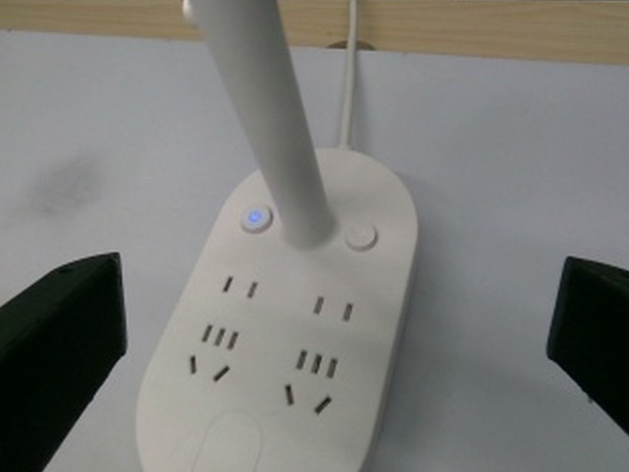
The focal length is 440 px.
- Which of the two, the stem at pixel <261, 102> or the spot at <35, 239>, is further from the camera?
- The spot at <35, 239>
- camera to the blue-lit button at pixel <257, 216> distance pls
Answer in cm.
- 21.5 centimetres
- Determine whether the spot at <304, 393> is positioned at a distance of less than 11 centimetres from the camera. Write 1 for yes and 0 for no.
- 0
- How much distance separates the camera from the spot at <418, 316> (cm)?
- 21.2 centimetres
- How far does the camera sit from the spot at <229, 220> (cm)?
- 22.0 centimetres
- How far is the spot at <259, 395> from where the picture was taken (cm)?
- 17.2 centimetres
